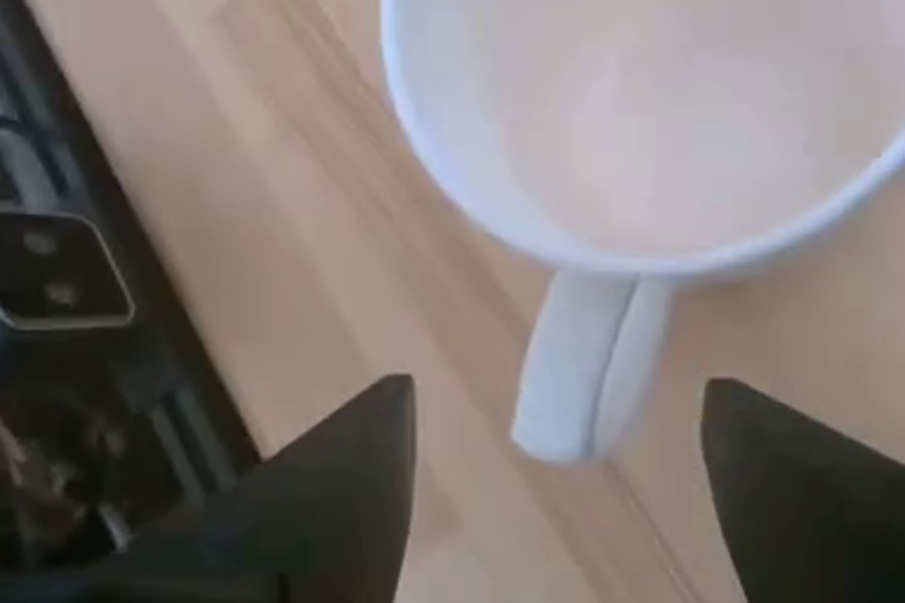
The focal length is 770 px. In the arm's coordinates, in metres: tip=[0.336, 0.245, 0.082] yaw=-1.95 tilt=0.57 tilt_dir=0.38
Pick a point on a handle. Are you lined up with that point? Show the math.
Handle: at (602, 323)
Spot straight below the gripper: (604, 404)
Offset right in the picture ≈ 0.000 m
Offset up in the picture ≈ 0.013 m
Picture right, in the arm's axes = (cos(yaw), sin(yaw)) = (cos(-1.95), sin(-1.95)) = (-0.370, -0.929)
Picture up, in the arm's axes = (-sin(yaw), cos(yaw)) = (0.929, -0.370)
Move = offset right × picture right + offset up × picture up = 0.000 × (-0.370, -0.929) + 0.013 × (0.929, -0.370) = (0.012, -0.005) m
Target = tip + move = (0.336, 0.245) + (0.012, -0.005) = (0.348, 0.240) m
Distance to move = √(0.012² + (-0.005)²) = 0.013 m
Lined up (within 0.02 m)? 0.013 < 0.02, so yes
